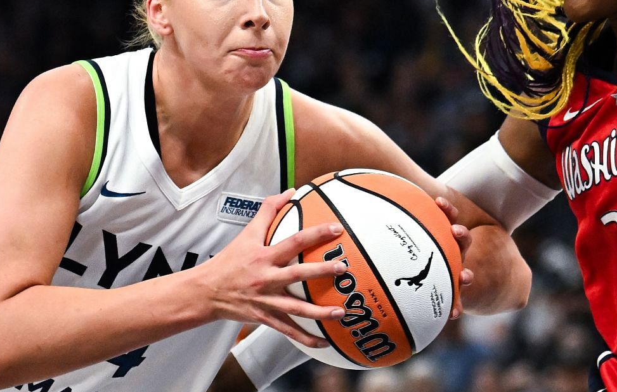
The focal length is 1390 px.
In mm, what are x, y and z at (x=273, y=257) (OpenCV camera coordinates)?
(-68, 121, 2757)

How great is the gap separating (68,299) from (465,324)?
7129 millimetres

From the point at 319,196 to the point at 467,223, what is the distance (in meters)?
0.81

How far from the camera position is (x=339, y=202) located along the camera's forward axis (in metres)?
3.09

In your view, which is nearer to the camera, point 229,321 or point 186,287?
point 186,287

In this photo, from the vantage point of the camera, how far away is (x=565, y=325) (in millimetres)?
8654

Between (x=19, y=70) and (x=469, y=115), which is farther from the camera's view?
(x=19, y=70)

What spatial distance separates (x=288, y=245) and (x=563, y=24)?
1.10m

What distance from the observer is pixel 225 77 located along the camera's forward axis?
3.24 metres

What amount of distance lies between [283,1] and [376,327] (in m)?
0.81

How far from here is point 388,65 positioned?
13349 millimetres

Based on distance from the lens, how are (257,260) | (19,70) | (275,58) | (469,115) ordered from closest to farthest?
(257,260)
(275,58)
(469,115)
(19,70)

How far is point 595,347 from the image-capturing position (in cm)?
827

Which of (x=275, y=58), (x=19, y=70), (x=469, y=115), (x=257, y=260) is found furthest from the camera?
(x=19, y=70)

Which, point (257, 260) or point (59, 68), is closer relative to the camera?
point (257, 260)

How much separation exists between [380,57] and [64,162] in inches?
408

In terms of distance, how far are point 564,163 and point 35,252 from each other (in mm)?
1261

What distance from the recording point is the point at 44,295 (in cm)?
294

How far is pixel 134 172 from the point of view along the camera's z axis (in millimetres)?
3374

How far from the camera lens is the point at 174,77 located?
3.44m

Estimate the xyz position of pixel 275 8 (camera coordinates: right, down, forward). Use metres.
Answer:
(-0.08, -0.44, 3.26)

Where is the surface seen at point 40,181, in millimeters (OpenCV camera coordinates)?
(-595, -34, 3143)

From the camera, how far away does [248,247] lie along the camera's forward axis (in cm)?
279
